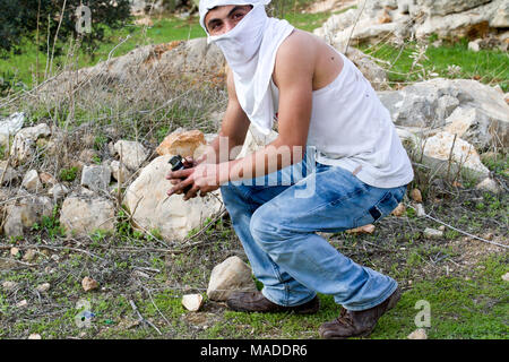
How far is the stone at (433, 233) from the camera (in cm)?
364.1
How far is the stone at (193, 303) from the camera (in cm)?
296.9
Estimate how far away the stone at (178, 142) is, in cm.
409.0
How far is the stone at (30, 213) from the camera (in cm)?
368.4
